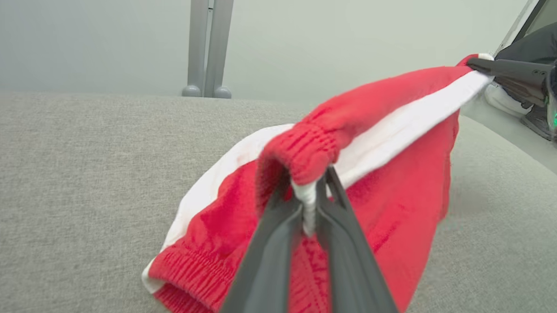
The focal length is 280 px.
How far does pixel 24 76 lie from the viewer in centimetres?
51.6

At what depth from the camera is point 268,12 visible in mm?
588

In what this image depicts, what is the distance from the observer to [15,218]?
17.3cm

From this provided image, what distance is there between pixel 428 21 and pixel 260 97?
0.522m

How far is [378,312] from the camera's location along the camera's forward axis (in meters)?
0.053

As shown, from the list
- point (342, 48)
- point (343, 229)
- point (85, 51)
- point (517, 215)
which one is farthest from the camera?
point (342, 48)

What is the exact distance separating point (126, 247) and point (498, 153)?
0.559 m

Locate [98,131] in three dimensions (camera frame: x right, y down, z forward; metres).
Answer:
(-0.160, -0.023, 0.255)

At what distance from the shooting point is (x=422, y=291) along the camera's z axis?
7.78 inches

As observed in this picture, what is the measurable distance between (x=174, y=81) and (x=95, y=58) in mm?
146

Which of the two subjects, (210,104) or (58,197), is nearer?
(58,197)

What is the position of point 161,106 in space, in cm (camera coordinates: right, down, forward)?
(-13.0, -5.6, 31.9)

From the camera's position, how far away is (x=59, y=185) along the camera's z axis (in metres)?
0.198

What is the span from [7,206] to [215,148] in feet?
0.489

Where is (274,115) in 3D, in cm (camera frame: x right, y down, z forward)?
(-0.4, -5.2, 35.2)

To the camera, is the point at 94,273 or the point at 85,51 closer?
the point at 94,273

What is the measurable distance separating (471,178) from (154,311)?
383mm

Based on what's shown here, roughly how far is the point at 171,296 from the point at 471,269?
0.779 ft

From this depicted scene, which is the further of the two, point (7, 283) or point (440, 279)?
point (440, 279)

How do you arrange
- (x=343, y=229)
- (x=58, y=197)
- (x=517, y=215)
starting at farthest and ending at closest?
(x=517, y=215) > (x=58, y=197) > (x=343, y=229)

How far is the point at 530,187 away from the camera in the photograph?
38.1 cm

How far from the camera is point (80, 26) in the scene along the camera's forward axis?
19.61 inches

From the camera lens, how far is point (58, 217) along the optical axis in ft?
0.592
